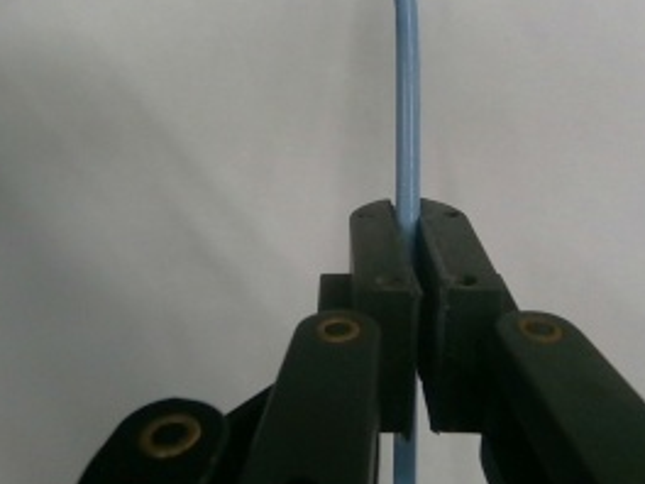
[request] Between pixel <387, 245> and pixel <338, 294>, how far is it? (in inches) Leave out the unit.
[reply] 0.5
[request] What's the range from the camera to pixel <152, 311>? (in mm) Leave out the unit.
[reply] 210
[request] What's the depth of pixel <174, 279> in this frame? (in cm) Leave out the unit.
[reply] 21.3
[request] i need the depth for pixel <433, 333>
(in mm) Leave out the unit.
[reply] 84
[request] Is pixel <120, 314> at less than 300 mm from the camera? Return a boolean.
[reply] true
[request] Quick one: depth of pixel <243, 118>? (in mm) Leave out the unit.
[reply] 232
